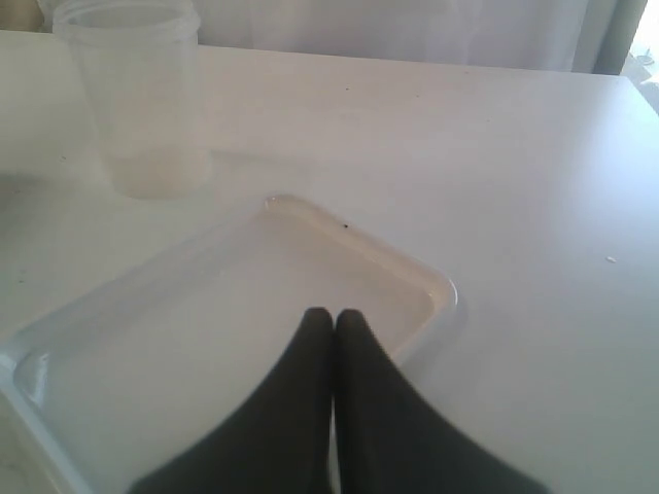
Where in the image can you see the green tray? I can't find the green tray in this picture.
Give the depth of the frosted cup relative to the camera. roughly 32.9 cm
